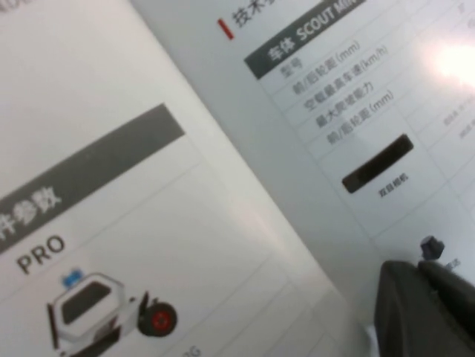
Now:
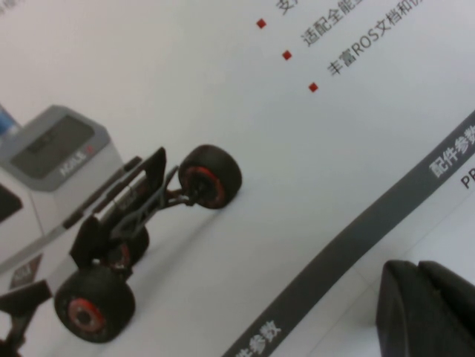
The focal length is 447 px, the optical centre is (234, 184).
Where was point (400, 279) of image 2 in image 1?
on the gripper
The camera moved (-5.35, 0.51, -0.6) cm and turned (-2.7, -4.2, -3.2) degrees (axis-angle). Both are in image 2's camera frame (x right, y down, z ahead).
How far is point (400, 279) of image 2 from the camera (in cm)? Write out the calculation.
Same point in image 1: it moves with the camera, so can't triangulate
Estimated depth ≈ 9.9 cm
